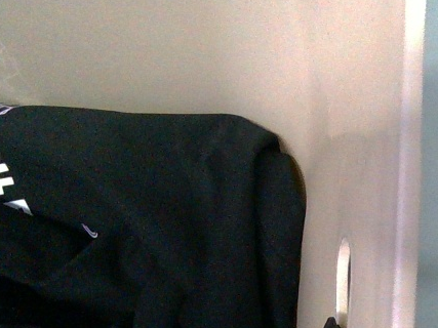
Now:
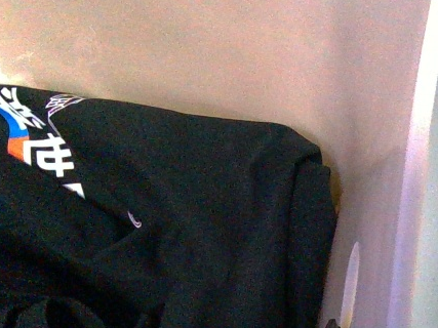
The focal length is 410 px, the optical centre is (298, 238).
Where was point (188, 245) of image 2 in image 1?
moved
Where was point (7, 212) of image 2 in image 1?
out of view
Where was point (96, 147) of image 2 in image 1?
moved
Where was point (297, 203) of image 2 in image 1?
moved
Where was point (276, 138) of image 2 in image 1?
moved
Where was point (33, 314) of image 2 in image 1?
moved
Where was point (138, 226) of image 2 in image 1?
moved
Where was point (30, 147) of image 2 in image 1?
out of view
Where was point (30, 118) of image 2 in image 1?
out of view
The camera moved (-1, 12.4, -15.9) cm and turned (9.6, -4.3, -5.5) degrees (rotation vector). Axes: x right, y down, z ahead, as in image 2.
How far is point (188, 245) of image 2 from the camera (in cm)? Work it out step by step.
In image 1: it moved, so can't triangulate
Depth by eye ≈ 20.2 cm
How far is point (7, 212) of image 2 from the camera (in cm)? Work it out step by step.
In image 1: out of view, so can't triangulate
Depth by eye ≈ 22.4 cm
